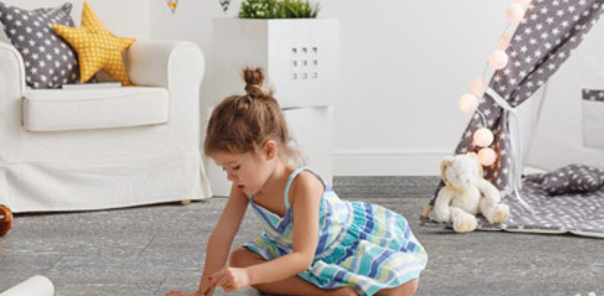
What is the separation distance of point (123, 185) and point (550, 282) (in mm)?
1805

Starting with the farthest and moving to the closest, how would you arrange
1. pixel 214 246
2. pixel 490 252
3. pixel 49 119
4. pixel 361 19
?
pixel 361 19, pixel 49 119, pixel 490 252, pixel 214 246

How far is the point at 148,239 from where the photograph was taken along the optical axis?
393 centimetres

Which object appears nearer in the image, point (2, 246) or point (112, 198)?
point (2, 246)

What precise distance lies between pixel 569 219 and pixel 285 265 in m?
1.52

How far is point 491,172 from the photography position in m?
4.29

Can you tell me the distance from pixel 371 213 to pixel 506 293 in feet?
1.20

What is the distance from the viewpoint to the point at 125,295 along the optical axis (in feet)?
10.2

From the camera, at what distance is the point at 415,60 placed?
526 cm

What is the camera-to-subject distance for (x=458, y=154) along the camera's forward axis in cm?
424

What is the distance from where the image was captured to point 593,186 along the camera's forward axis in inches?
180

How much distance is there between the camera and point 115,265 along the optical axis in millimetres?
3506

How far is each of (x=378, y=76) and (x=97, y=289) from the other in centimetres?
231

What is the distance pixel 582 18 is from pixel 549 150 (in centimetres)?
81

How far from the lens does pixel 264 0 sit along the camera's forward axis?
4.75 meters

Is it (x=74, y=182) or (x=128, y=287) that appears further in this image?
(x=74, y=182)

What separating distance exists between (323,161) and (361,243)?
191 centimetres

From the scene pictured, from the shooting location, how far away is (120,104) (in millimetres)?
4489

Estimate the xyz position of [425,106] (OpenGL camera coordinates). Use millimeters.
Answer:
(485, 165, -5288)

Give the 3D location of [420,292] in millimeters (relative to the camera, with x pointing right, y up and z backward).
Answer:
(272, -334, -3111)

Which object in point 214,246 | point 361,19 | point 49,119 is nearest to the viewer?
point 214,246

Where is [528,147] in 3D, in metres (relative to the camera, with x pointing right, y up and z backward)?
(0.82, 0.00, -4.84)

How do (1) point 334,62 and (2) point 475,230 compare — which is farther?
(1) point 334,62
